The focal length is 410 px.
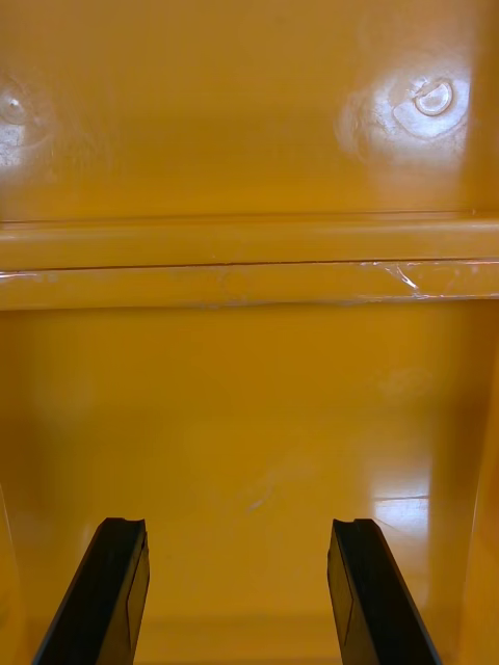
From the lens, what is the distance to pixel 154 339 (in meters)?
0.232

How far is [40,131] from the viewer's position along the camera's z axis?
0.205 meters

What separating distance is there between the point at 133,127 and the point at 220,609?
304 mm

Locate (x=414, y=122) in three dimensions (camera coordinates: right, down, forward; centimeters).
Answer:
(8.8, -10.7, 20.7)

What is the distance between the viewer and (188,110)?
0.667 ft

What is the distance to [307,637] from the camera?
0.933 ft

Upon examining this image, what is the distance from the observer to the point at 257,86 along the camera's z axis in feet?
0.660

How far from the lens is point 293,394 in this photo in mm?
241

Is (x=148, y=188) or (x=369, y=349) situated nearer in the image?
(x=148, y=188)

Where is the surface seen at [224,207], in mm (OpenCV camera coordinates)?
(-9, -66, 215)

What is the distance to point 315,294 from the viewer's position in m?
0.163

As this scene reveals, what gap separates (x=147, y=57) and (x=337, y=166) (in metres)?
0.108

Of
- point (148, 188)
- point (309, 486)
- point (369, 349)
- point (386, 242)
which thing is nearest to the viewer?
point (386, 242)

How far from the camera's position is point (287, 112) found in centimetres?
20.4

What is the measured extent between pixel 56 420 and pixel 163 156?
16.2 cm

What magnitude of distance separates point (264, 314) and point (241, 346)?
0.023 m

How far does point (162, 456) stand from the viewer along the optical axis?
0.249m

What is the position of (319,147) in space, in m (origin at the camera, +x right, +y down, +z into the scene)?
(0.040, -0.095, 0.209)

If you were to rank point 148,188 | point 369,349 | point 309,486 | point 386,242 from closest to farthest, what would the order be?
1. point 386,242
2. point 148,188
3. point 369,349
4. point 309,486

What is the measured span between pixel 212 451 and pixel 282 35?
8.86 inches

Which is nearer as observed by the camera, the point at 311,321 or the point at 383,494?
the point at 311,321

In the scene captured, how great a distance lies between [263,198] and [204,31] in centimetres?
8.3

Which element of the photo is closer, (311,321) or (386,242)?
(386,242)
